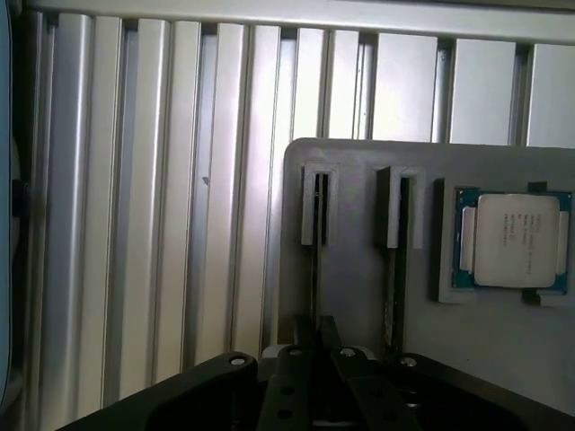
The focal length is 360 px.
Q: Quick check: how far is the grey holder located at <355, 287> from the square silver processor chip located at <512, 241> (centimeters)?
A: About 7.3 centimeters apart.
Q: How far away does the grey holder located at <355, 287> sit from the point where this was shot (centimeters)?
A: Around 17.0 centimeters.
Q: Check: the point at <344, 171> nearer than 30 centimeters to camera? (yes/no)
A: Yes
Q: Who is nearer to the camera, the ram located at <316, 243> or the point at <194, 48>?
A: The ram located at <316, 243> is in front.
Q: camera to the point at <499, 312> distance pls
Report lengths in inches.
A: Maybe 6.7 inches.
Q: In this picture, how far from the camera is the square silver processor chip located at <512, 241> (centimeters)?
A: Its depth is about 15.7 centimeters.
